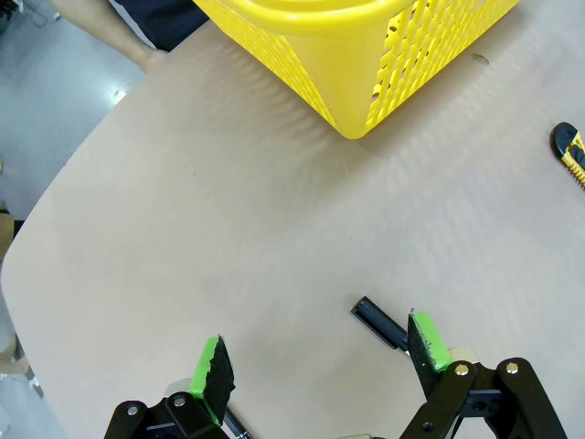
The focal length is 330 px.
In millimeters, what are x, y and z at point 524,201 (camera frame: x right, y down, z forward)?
(187, -16, 219)

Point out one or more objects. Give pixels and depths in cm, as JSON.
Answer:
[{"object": "marker", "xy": [379, 323], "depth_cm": 22.2}]

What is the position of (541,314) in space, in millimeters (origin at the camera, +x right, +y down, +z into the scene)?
(200, 74, 203)

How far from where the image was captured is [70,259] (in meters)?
0.298

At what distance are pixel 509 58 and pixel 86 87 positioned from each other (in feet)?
6.579

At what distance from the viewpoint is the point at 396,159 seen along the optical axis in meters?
0.245

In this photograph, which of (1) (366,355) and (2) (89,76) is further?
(2) (89,76)

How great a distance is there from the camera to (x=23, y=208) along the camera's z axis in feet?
4.946

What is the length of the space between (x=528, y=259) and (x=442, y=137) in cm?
12.0

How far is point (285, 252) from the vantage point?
0.828 feet

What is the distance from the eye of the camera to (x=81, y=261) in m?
0.294

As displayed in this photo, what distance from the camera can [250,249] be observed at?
10.17 inches

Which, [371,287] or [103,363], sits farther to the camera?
[103,363]

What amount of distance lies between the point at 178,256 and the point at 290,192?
0.359 ft

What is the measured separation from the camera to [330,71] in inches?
5.14

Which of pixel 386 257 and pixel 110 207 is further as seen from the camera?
pixel 110 207

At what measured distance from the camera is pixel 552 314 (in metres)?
0.201

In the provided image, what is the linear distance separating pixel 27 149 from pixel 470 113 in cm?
229.0
